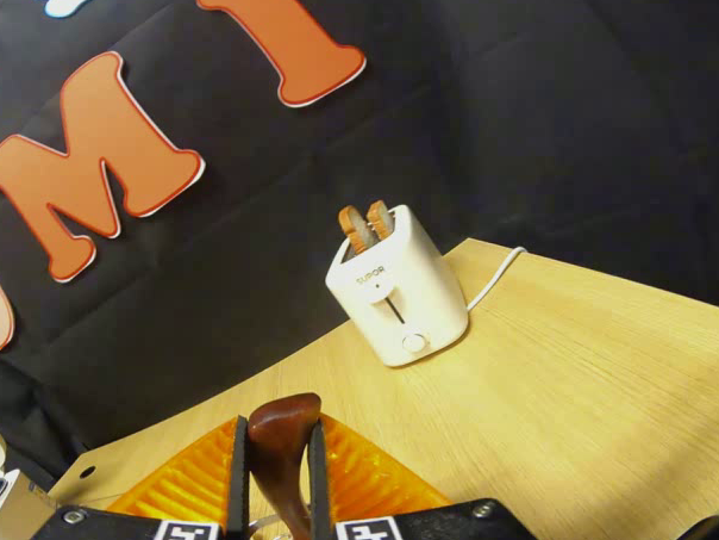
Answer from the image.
| d(the white toaster located at x=398, y=296, the dark brown wooden spoon located at x=281, y=457) | 32.1 cm |
| nearer the camera, the white toaster located at x=398, y=296 or the dark brown wooden spoon located at x=281, y=457 | the dark brown wooden spoon |
| the spot at pixel x=556, y=327 or the spot at pixel x=74, y=491 nearer camera | the spot at pixel x=556, y=327 |
| dist the spot at pixel x=74, y=491 to the spot at pixel x=307, y=132 | 97.4 cm |
| farther from lens, the spot at pixel x=69, y=374 or the spot at pixel x=58, y=115 | the spot at pixel x=69, y=374 |
| real distance the spot at pixel x=291, y=228 to the spot at pixel x=556, y=327 | 41.7 cm |
| distance camera to the spot at pixel x=307, y=132 | 54.1 cm |
| range to the spot at pixel x=175, y=472 | 9.1 cm |
